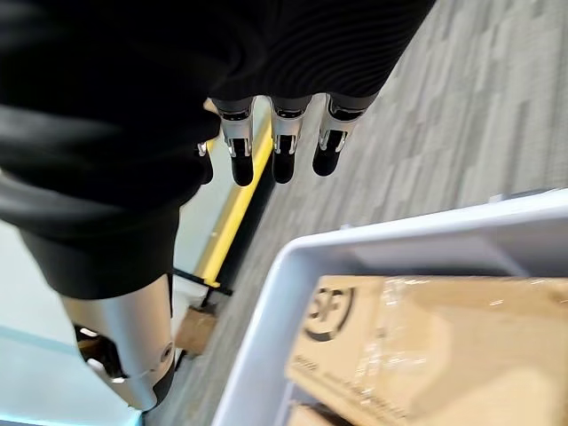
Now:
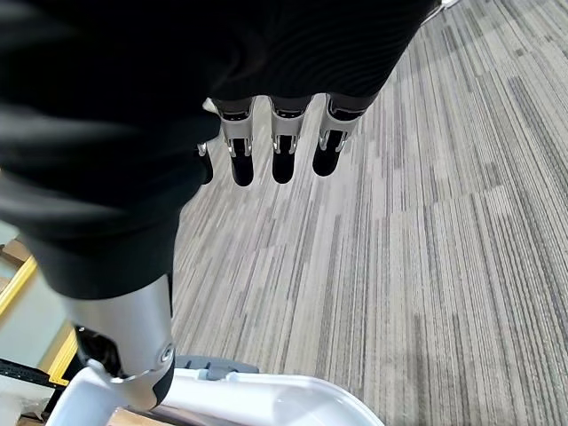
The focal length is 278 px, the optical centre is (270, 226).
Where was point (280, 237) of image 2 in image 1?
[429, 143]
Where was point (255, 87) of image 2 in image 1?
on the gripper
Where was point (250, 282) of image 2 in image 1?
[390, 195]
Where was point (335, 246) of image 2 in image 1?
[518, 142]
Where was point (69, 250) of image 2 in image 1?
on the gripper
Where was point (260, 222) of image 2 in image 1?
[398, 130]
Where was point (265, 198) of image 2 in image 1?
[404, 101]
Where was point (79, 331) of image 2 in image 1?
on the gripper
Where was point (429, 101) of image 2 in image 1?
out of view
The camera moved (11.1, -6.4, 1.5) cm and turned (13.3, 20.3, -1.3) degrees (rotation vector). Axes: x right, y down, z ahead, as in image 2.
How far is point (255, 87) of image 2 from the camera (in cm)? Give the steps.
In image 1: it moves with the camera, so can't triangulate
Depth ≈ 8.1 cm
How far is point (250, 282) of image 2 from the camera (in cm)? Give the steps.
In image 1: (390, 195)
Lens distortion: small
Corrected for the turn = (390, 195) rotated by (-13.3, -20.3, 1.3) degrees = (284, 262)
Shift in x = 284 - 250 = 34 px
Pixels from centre = 284 - 270 = 14 px
Depth = (focal length * move right - pixels from centre * move ahead) / shift = (278 * 11.1 - 14 * 1.5) / 34 = (3085.8 - 21) / 34 = 3064.8 / 34 = 90.1 cm
